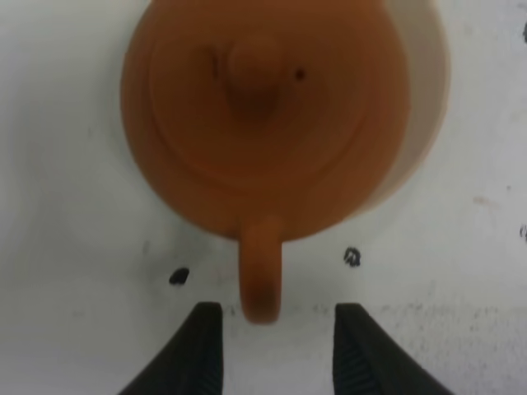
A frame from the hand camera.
Q1. For this image, determine the depth of the handle @ column 260, row 243. I need it in cm.
A1. 14.2

Q2. To pick up the handle @ column 260, row 243, how wide is it across, in cm?
A2. 1.3

